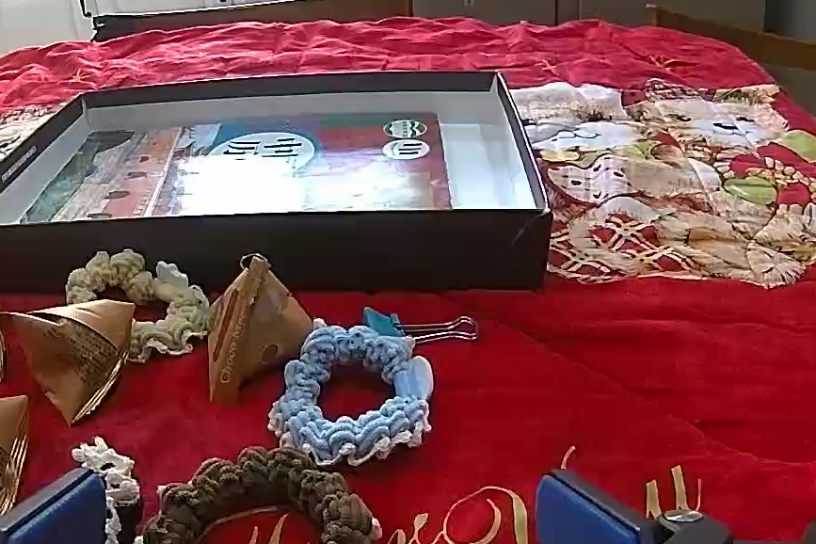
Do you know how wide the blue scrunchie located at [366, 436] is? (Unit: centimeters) 5.4 centimeters
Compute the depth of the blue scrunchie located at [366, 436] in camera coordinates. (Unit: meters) 0.234 meters
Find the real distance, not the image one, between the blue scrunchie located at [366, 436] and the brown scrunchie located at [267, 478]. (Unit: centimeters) 3.6 centimeters
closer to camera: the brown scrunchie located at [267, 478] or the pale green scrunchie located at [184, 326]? The brown scrunchie
